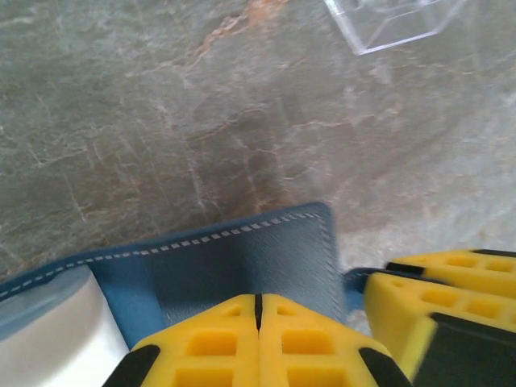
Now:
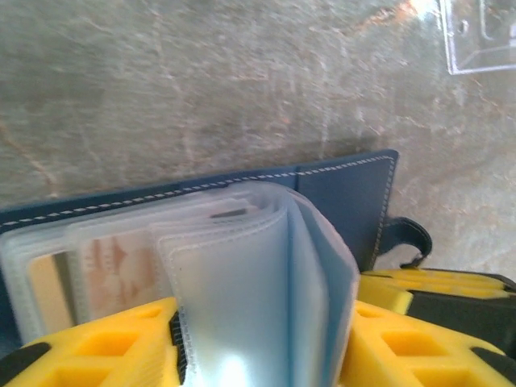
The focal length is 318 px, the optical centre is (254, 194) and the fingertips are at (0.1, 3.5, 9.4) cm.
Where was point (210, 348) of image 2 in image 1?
out of view
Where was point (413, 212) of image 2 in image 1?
[356, 215]
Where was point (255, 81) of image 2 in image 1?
[71, 158]
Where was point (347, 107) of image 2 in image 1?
[217, 140]
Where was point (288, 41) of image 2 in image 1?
[99, 100]
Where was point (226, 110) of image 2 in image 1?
[46, 200]
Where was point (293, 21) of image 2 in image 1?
[96, 76]
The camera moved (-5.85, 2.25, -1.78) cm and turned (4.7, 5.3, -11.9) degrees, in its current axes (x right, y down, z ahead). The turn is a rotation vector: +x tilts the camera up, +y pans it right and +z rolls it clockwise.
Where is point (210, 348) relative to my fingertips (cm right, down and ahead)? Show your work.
Match in image 1: out of view, so can't triangulate
Estimated depth ≈ 8.9 cm
Right of the camera = (x - centre x) × depth / focal length = (210 - 254) × 8.9 / 318 = -1.2 cm
Down from the camera = (y - centre y) × depth / focal length = (348 - 194) × 8.9 / 318 = 4.3 cm
Offset = (right, down, depth) - fingertips = (-1.2, 4.3, 8.9) - (0.1, 3.5, 9.4) = (-1.3, 0.8, -0.5) cm
Is that point where the fingertips would close? yes
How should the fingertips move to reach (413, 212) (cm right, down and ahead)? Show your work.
Match in image 1: (356, 215)
Lens distortion: small
Without the rotation = (356, 215) rotated by (-4.7, -5.3, 11.9) degrees = (316, 258)
Disparity in x = 316 - 413 = -97 px
Pixels from centre = 316 - 254 = 62 px
Depth = (focal length × move right - pixels from centre × move ahead) / disparity = (318 × (-5.85) - 62 × (-1.78)) / (-97) = (-1860.3 - (-110.36)) / (-97) = -1749.94 / (-97) = 18.0 cm
Right of the camera = (x - centre x) × depth / focal length = (413 - 254) × 18.0 / 318 = 9.0 cm
Down from the camera = (y - centre y) × depth / focal length = (212 - 194) × 18.0 / 318 = 1.0 cm
Offset = (right, down, depth) - fingertips = (9.0, 1.0, 18.0) - (0.1, 3.5, 9.4) = (8.9, -2.5, 8.6) cm
Is that point where the fingertips would close? no
